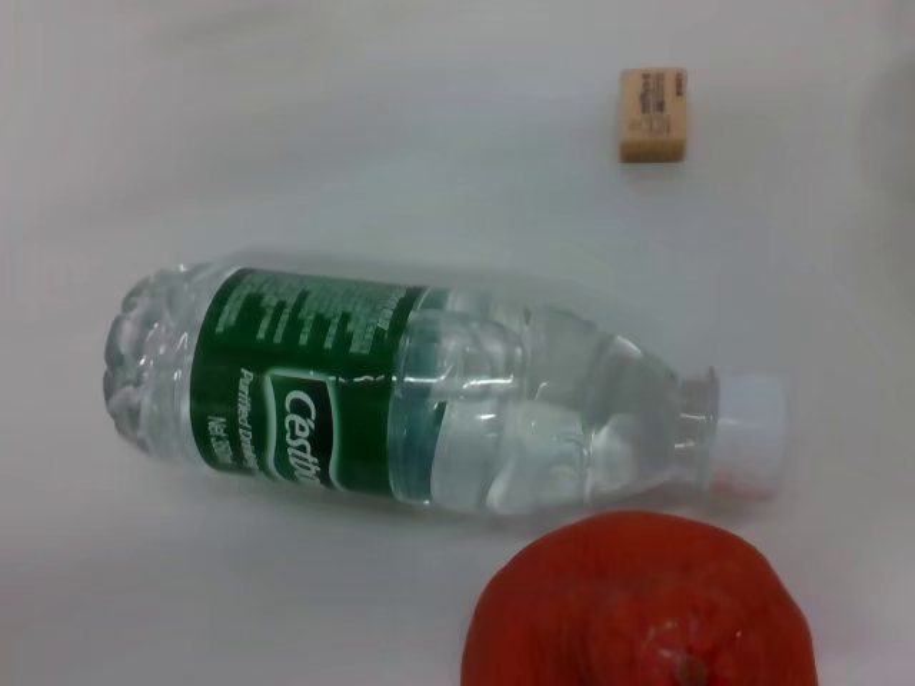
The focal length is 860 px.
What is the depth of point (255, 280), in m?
0.24
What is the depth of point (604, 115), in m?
0.32
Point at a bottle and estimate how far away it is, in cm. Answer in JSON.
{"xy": [455, 399], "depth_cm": 22.0}
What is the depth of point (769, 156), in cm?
29.9
